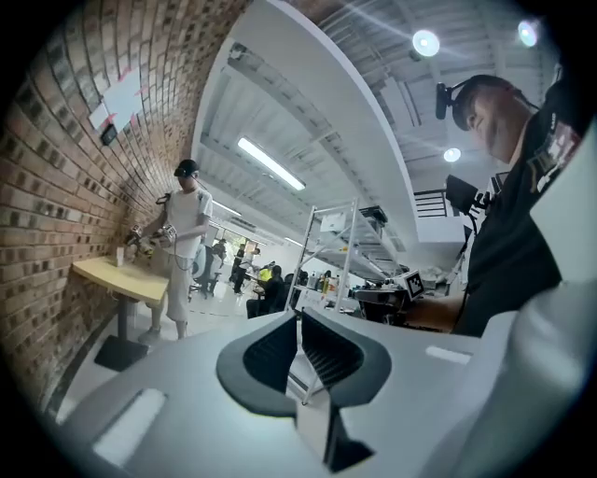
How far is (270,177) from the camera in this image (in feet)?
9.142

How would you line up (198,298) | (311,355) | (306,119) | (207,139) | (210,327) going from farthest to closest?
(198,298) > (207,139) > (210,327) > (306,119) > (311,355)

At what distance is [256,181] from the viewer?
302.8cm

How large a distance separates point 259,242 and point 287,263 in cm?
101.2

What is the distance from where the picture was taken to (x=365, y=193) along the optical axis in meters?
2.351

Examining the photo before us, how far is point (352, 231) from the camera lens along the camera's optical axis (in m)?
1.173

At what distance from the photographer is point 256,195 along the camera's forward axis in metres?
3.605

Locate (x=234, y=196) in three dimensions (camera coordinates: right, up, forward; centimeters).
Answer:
(-170.9, 119.5, 355.9)

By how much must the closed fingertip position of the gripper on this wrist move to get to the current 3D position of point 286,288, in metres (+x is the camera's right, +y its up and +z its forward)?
(-0.154, -0.613, 1.788)

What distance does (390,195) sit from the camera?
1.740 m

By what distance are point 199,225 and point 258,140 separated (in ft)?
5.466

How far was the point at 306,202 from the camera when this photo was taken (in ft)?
10.877

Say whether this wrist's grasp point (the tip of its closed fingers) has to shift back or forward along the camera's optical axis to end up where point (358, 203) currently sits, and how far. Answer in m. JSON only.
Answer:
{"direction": "forward", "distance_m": 1.157}

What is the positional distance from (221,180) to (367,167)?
3468mm

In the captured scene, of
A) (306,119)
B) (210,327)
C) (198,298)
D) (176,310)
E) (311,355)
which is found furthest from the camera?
(198,298)

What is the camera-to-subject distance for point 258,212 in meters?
3.986

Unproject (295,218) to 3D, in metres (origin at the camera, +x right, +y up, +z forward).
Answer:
(-0.061, 0.620, 4.038)

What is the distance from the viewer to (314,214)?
1.655 meters

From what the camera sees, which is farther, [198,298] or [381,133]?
[198,298]

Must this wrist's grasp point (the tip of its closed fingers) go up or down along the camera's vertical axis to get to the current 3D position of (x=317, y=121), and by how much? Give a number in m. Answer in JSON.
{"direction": "up", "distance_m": 1.506}

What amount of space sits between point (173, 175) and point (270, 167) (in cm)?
144.6

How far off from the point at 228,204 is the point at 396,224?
429.6 centimetres

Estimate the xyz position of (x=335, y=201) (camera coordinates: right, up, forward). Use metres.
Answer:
(0.824, 0.849, 2.932)

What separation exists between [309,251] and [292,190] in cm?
195.2

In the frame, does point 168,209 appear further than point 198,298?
No

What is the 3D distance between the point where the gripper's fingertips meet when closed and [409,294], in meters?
0.323

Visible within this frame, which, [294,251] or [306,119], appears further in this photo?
[294,251]
